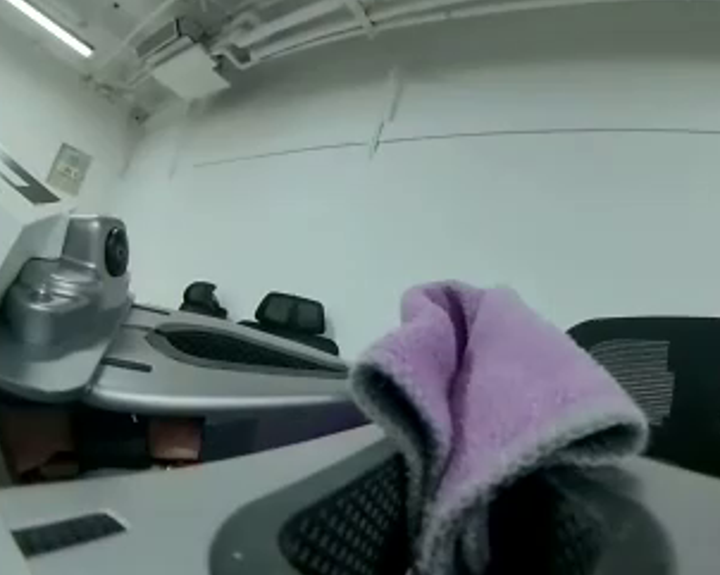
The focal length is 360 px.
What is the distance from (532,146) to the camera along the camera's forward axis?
148.7 cm

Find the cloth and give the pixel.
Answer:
(485, 402)

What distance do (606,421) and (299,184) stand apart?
2.410m

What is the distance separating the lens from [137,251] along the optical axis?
3.441 m

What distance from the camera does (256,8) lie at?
95.65 inches

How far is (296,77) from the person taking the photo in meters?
2.799

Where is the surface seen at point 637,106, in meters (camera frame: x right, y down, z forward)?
(1.260, -0.849, 1.220)

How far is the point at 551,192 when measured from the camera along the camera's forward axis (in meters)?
1.385

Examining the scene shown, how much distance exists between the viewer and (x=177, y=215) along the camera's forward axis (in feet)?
10.300

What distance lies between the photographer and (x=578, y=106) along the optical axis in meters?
1.399

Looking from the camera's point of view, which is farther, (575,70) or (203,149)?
(203,149)

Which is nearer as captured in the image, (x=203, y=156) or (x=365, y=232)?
(x=365, y=232)

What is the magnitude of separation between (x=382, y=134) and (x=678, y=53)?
5.697 ft

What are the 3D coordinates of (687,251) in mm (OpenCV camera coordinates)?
(1227, -110, 1002)

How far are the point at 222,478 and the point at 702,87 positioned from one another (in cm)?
210.6

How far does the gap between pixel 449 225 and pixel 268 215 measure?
50.95 inches

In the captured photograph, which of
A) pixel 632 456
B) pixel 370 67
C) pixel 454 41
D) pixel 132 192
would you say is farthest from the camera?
pixel 132 192

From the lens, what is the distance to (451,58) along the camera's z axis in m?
1.940
